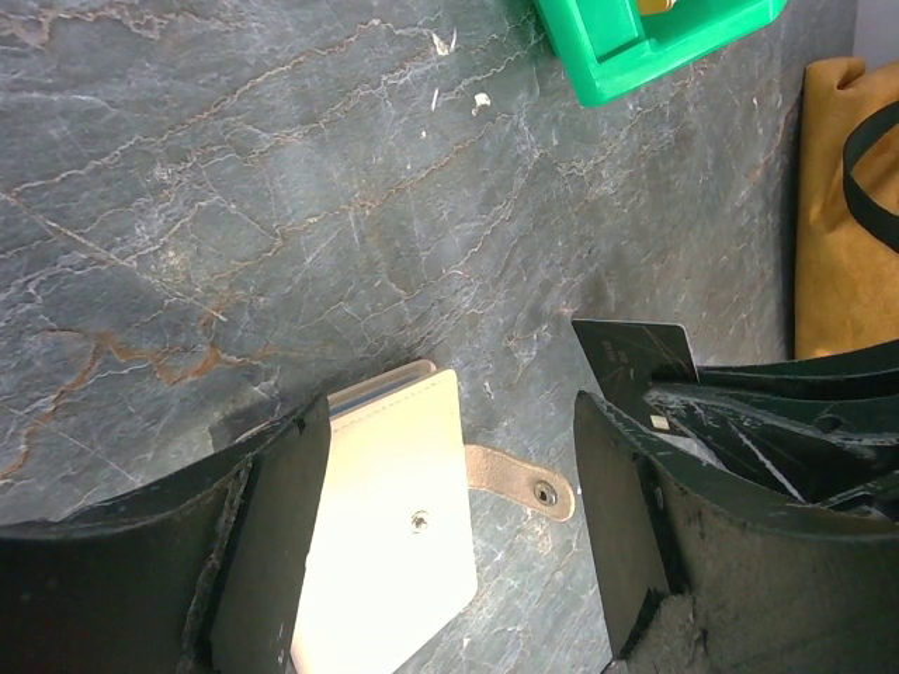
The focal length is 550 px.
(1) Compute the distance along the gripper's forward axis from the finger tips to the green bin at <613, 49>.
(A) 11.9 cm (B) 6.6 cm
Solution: (A)
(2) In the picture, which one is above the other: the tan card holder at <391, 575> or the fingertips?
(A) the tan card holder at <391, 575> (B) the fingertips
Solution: (B)
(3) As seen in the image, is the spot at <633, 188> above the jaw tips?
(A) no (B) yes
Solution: (B)
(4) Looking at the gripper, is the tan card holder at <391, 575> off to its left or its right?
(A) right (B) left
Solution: (B)
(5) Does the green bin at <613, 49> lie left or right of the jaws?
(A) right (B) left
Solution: (A)
